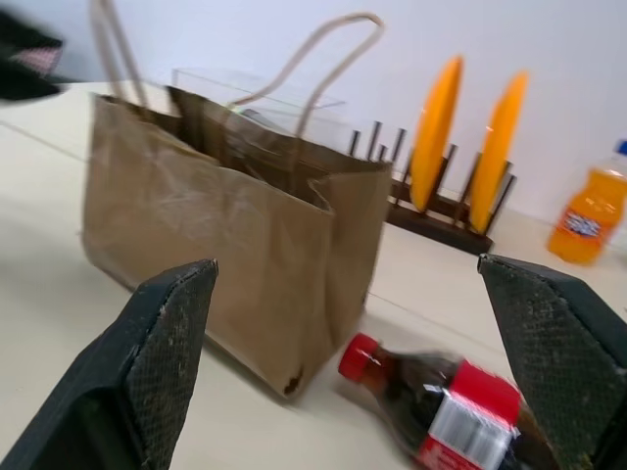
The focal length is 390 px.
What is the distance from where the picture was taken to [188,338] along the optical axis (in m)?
0.080

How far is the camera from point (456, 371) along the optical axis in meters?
0.204

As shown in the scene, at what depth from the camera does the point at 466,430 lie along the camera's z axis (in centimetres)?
18.8

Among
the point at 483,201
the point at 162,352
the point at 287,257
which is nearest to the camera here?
the point at 162,352

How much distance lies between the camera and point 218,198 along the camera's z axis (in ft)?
0.640

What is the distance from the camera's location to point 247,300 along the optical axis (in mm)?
217

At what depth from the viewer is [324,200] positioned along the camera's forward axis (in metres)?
0.189

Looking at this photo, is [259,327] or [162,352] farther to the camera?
[259,327]

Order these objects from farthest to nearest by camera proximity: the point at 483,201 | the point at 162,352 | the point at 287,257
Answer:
the point at 483,201 > the point at 287,257 > the point at 162,352

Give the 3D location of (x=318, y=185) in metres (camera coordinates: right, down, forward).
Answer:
(0.005, -0.023, 0.186)

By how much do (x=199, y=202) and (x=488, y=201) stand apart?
343mm

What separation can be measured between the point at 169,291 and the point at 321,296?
13.9 cm

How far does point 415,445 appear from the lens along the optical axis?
0.661ft

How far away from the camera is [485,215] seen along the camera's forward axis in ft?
1.473

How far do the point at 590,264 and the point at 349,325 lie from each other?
43.8 cm

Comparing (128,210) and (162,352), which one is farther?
(128,210)

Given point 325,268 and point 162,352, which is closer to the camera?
point 162,352

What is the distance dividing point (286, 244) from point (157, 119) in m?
0.139

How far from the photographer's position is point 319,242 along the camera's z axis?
0.622ft

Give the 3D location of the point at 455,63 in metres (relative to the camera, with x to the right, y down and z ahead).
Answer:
(0.171, -0.199, 0.445)

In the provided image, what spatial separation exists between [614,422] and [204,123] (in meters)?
0.259

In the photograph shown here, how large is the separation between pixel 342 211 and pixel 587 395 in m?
0.142

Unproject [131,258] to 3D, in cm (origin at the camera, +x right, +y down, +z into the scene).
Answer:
(-11.4, 1.6, 24.8)
